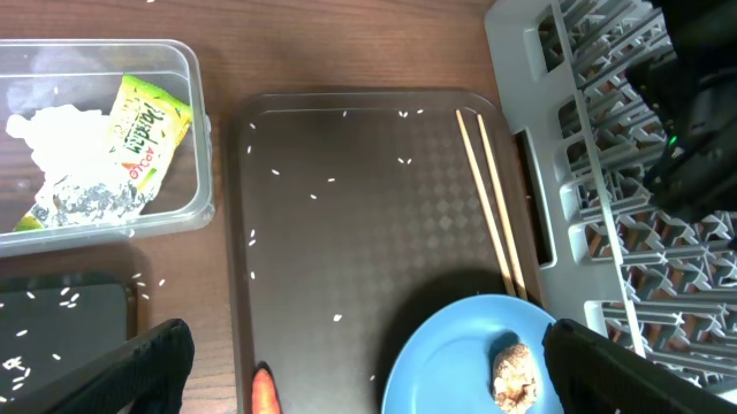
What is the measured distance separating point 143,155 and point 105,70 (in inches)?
2.62

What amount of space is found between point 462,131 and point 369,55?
0.433 feet

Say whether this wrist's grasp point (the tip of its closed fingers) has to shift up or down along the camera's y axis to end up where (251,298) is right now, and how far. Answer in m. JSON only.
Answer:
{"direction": "down", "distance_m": 0.046}

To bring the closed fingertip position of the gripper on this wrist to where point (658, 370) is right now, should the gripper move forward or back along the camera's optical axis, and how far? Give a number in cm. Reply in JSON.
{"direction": "back", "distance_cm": 2.8}

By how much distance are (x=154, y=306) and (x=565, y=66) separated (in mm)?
422

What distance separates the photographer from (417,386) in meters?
0.339

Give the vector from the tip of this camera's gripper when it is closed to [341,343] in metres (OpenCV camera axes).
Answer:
(-0.026, 0.089, 0.241)

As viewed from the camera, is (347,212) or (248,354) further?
(347,212)

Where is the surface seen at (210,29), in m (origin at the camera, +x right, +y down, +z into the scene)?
(-0.163, -0.180, 0.374)

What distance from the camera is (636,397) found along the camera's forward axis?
66mm

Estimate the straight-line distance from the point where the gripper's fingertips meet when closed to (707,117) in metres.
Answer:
0.244

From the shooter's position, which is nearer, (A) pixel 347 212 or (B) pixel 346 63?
(A) pixel 347 212

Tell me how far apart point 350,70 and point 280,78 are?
75 millimetres

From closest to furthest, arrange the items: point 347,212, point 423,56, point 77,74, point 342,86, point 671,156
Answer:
point 671,156 → point 77,74 → point 347,212 → point 342,86 → point 423,56

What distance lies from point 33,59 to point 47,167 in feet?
0.261

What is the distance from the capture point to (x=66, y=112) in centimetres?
29.4

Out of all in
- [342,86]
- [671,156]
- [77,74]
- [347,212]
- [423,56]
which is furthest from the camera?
[423,56]

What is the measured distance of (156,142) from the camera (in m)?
0.302

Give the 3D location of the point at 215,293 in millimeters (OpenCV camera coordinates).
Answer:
(-135, 75, 324)

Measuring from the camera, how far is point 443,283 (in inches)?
14.55

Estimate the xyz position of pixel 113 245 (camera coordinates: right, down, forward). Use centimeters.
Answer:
(-21.8, 3.2, 31.3)

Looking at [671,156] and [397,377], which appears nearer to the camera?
[671,156]

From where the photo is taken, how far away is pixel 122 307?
30.1cm

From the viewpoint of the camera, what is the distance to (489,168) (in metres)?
0.406

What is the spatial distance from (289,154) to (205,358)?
19.4cm

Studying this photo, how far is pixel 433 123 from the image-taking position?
1.326ft

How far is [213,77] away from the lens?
0.364m
